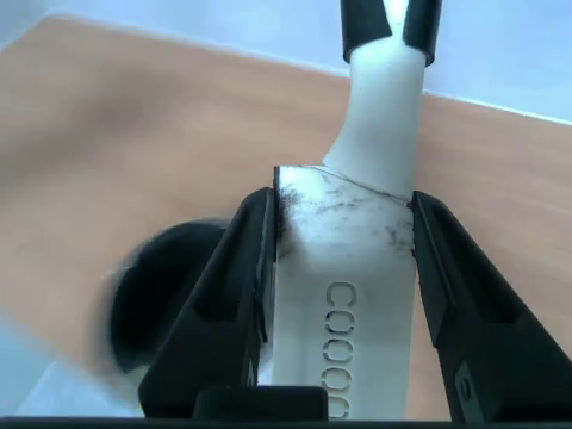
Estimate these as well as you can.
* **front-most of the knife located at (346, 304), the spot at pixel (138, 211):** The knife located at (346, 304).
* **the knife located at (346, 304) to the holder located at (155, 316) dist:** 8 in.
* **estimated depth of the holder located at (155, 316):** 12 in.
* **farther of the spot at pixel (464, 194) and the spot at pixel (30, 144):** The spot at pixel (30, 144).
* **Euclidean distance the spot at pixel (462, 36) to the spot at pixel (464, 194):** 9 in.
* **distant one of the spot at pixel (462, 36), the spot at pixel (157, 144):** The spot at pixel (157, 144).
